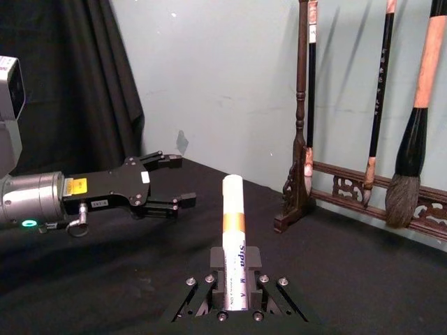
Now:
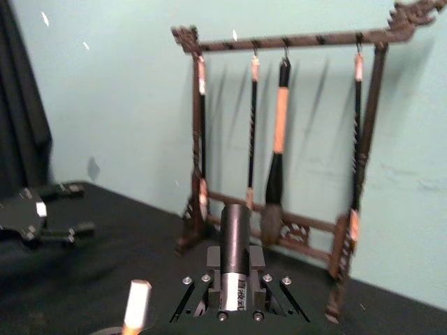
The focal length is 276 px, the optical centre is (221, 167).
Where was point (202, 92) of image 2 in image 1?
[312, 40]
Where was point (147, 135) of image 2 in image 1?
[238, 103]
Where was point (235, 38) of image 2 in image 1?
out of view
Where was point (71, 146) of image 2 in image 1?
[161, 120]
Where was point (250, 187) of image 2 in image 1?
[372, 156]
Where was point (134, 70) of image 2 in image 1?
[223, 32]
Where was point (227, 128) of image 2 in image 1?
[336, 87]
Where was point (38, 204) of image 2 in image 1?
[142, 172]
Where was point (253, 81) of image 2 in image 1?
[388, 13]
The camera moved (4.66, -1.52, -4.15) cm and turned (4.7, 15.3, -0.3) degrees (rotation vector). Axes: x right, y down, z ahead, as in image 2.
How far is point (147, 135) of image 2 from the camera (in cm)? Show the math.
In image 1: (238, 103)
Lens distortion: small
With the camera's turn undone = (238, 103) rotated by (-4.7, -15.3, 0.3) degrees = (164, 125)
Shift in x = 164 - 147 = 17 px
Pixels from centre = 164 - 221 = -57 px
Depth = (focal length * move right - pixels from centre * move ahead) / shift = (276 * 4.66 - (-57) * (-4.15)) / 17 = (1286.16 - 236.55) / 17 = 1049.61 / 17 = 61.7 cm
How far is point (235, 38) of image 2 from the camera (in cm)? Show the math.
In image 1: out of view, so can't triangulate
Estimated depth ~ 43.9 cm
